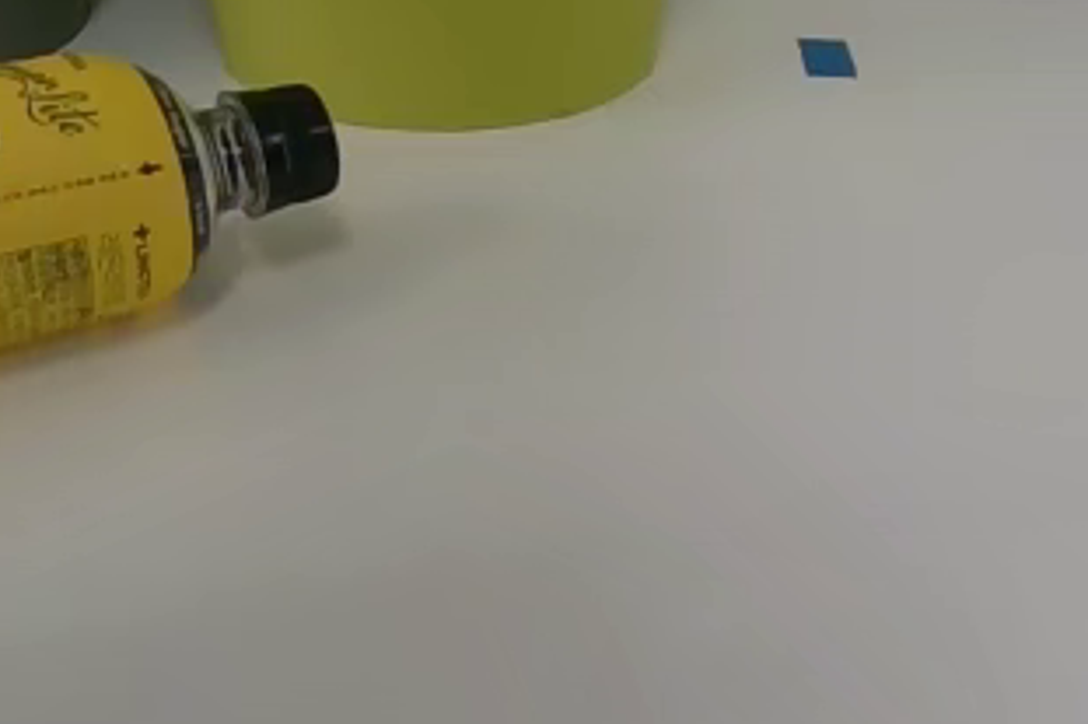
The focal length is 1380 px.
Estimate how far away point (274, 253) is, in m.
0.373
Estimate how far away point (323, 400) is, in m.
0.317
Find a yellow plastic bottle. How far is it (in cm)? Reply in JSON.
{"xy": [8, 218], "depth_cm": 29.4}
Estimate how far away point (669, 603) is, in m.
0.267
